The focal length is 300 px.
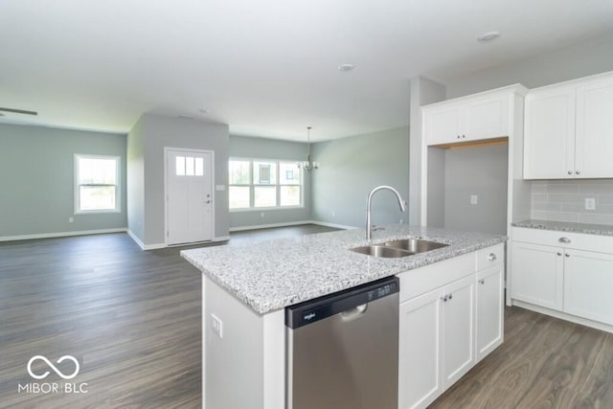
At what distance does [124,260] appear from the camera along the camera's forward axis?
506cm

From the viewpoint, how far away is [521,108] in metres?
3.09

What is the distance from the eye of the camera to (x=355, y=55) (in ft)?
10.6

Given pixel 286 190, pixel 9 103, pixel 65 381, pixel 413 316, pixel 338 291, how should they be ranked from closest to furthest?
pixel 338 291 < pixel 413 316 < pixel 65 381 < pixel 9 103 < pixel 286 190

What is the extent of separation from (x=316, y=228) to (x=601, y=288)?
6487mm

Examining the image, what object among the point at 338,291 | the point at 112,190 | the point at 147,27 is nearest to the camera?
the point at 338,291

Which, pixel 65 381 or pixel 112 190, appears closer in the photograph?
pixel 65 381

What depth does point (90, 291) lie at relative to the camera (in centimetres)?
354

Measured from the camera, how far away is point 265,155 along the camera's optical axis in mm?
8859

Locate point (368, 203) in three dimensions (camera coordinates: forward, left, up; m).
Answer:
(2.09, -0.43, 0.01)

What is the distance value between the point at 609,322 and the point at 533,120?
1937 mm

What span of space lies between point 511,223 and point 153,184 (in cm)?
593

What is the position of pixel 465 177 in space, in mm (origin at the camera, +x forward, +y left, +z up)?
(3895, -2033, 344)

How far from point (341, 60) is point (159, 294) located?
3.35m

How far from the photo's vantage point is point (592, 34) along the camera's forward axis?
9.20 ft

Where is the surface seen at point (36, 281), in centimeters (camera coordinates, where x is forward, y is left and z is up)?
(392, 348, -99)

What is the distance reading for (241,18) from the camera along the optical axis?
254 cm

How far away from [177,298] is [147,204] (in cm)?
322

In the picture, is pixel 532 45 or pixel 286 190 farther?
pixel 286 190

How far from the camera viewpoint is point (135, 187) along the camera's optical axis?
6719 millimetres

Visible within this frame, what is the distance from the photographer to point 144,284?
150 inches

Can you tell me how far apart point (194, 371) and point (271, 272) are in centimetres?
131

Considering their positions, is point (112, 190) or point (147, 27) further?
point (112, 190)
